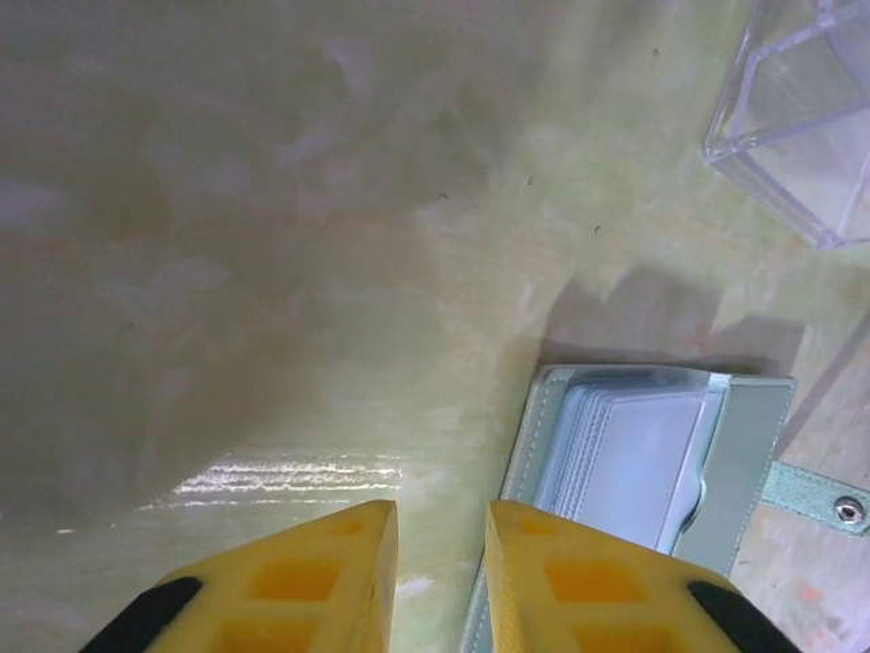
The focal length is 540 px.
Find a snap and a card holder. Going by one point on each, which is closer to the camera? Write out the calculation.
Snap: at (816, 493), depth ≈ 23.7 cm
Card holder: at (653, 455), depth ≈ 16.6 cm
Compare the depths: 16.6 < 23.7
Closer: card holder
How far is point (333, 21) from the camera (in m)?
0.093
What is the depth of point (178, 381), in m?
0.095
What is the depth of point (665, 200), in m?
0.157
